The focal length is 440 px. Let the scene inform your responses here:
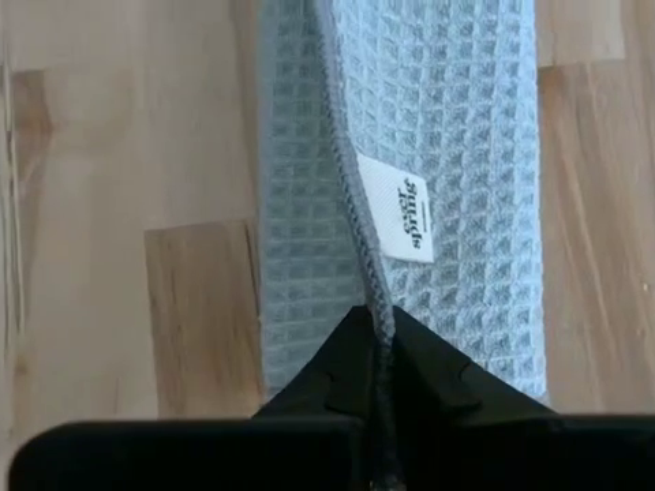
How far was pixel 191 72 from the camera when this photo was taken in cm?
15.9

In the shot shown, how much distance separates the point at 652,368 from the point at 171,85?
0.193 meters

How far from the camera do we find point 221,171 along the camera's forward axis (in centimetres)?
15.6

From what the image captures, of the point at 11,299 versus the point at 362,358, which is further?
the point at 11,299

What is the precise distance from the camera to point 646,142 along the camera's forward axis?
15.1cm

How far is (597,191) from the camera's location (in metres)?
0.151

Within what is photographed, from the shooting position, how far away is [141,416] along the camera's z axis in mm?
151

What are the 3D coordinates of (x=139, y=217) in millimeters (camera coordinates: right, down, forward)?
(-66, -10, 155)

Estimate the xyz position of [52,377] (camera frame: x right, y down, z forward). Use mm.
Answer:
(-95, 45, 152)

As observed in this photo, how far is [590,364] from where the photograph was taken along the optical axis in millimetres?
147

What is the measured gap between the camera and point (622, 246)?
150 mm

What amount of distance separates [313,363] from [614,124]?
0.143 m

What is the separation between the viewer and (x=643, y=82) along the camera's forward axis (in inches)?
6.00

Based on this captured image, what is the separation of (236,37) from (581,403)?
0.572 feet

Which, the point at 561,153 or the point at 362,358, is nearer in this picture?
the point at 362,358
